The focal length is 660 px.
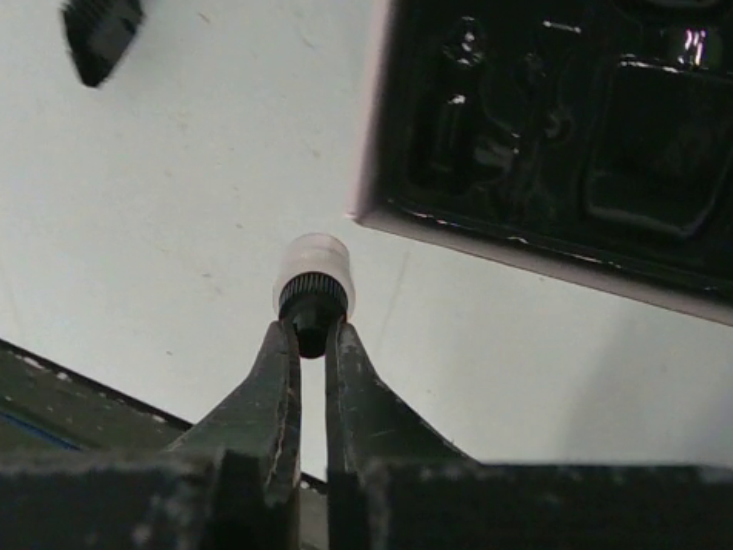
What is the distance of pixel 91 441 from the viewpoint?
1.464ft

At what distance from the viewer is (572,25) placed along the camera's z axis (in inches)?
8.62

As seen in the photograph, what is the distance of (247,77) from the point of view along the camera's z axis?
314 millimetres

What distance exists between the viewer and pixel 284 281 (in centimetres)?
15.8

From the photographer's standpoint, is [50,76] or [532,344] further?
[50,76]

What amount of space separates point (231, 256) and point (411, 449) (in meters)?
0.288

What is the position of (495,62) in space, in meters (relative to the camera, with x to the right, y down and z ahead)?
(0.044, -0.073, 0.229)

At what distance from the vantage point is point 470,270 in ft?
1.042

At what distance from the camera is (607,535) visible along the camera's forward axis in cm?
3.3

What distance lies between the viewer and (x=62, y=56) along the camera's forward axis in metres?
0.341

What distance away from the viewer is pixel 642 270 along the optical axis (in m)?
0.239

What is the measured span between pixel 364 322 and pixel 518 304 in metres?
0.079

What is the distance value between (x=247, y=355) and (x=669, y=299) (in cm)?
22.7

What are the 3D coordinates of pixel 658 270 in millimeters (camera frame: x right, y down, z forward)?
(101, -2, 238)

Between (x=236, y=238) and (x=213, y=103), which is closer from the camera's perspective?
(x=213, y=103)

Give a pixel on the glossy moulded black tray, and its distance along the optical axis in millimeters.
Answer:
(570,228), 243 millimeters

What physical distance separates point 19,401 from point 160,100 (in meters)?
0.259

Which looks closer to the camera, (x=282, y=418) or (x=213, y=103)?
(x=282, y=418)
